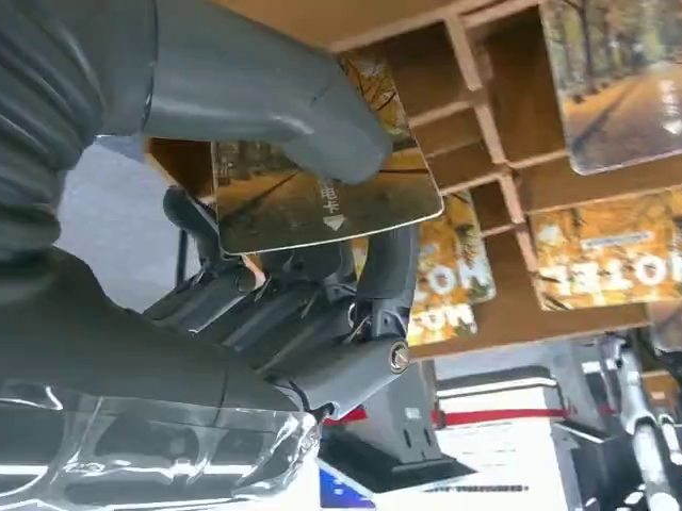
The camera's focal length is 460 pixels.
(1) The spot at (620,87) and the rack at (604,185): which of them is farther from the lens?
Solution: rack at (604,185)
